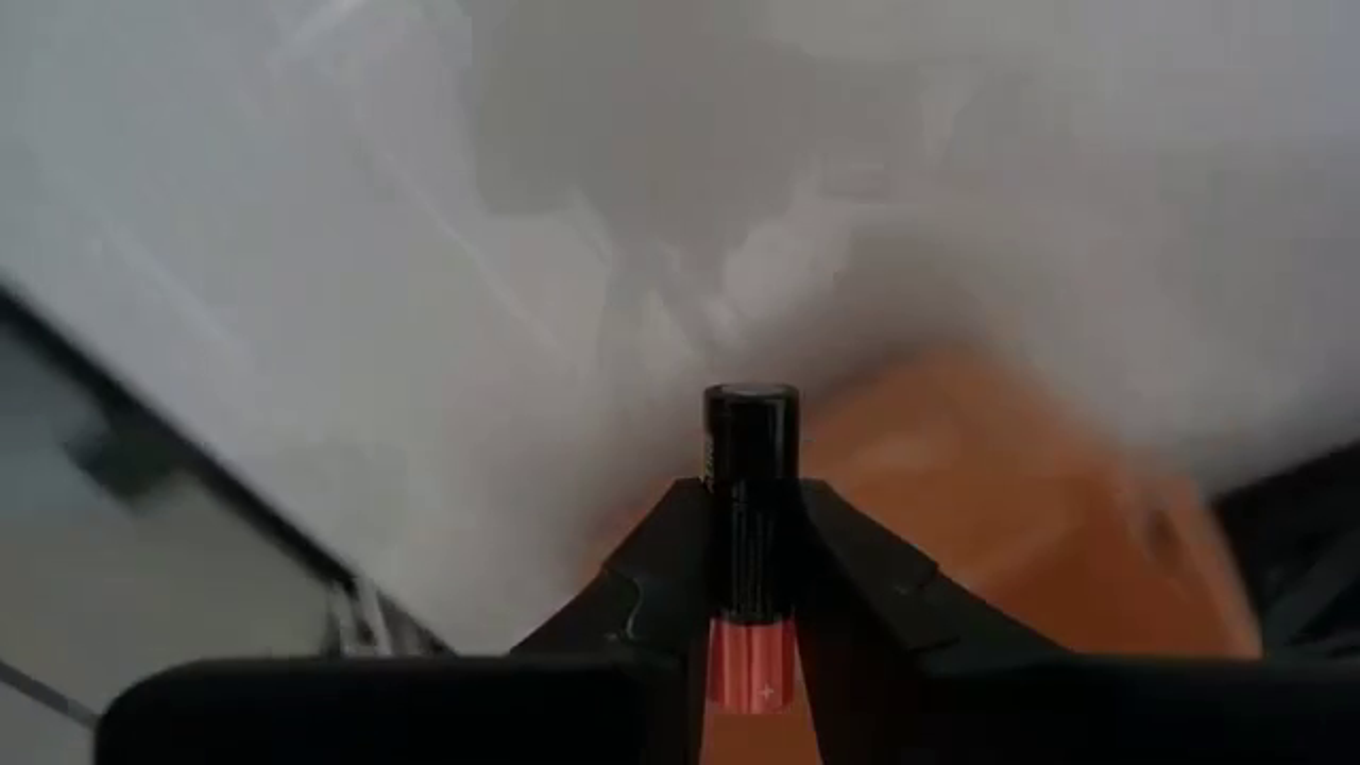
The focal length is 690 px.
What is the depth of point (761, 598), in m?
0.10
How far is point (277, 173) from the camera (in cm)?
14.9
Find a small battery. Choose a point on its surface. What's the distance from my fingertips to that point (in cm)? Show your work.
Where the fingertips would meet: pixel (752, 505), depth ≈ 10.9 cm
Small battery: pixel (749, 411), depth ≈ 9.8 cm
Forward = object depth − fingertip depth = 9.8 − 10.9 = -1.1 cm
Right of the fingertips ≈ -0.2 cm
Down from the fingertips ≈ -1.5 cm
Total distance = √(forward² + right² + down²) = √((-1.1)² + (-0.2)² + (-1.5)²) = 1.9 cm
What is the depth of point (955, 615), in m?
0.06
